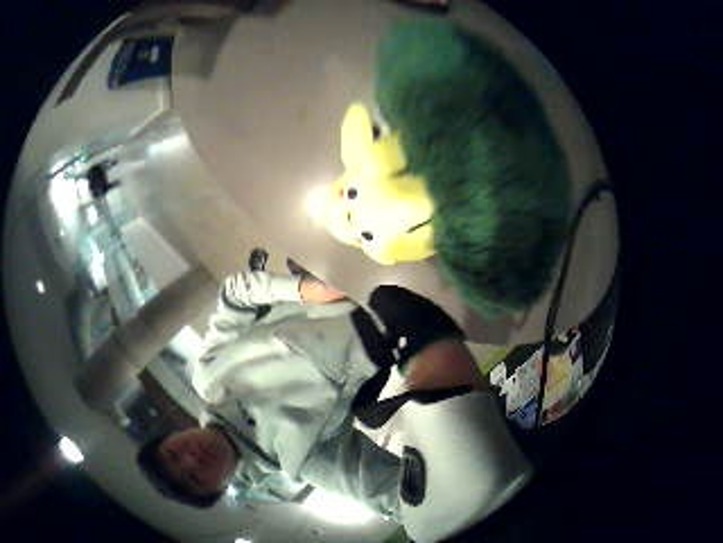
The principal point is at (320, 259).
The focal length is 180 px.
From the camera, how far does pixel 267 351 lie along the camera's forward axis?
37.4cm

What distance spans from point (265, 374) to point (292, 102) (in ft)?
1.516

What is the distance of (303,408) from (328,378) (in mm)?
82

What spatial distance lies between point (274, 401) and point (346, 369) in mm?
171

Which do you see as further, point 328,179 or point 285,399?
point 285,399

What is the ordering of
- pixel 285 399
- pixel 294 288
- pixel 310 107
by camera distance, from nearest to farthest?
1. pixel 310 107
2. pixel 285 399
3. pixel 294 288

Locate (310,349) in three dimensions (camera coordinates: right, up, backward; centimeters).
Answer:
(-2.2, -20.2, -36.6)

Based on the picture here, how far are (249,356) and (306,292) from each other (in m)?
0.209

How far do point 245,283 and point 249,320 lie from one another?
0.368 feet

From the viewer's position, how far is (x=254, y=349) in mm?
377

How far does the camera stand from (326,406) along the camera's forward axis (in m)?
0.292

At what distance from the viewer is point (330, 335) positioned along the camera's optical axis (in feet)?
1.298

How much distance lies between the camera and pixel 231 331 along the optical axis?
0.431m

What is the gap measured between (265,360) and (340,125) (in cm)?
44.0

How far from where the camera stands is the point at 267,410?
0.265 meters

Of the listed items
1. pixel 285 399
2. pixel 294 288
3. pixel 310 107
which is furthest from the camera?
pixel 294 288

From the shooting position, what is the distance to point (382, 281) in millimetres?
199

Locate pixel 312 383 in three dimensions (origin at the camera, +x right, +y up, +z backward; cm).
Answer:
(-1.6, -26.1, -31.9)

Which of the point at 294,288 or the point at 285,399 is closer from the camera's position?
the point at 285,399

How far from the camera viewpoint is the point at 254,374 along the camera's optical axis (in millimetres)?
329

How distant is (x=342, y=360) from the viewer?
35.7 centimetres

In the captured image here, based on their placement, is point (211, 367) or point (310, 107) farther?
point (211, 367)

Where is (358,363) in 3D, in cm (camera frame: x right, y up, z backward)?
(8.6, -23.8, -36.1)
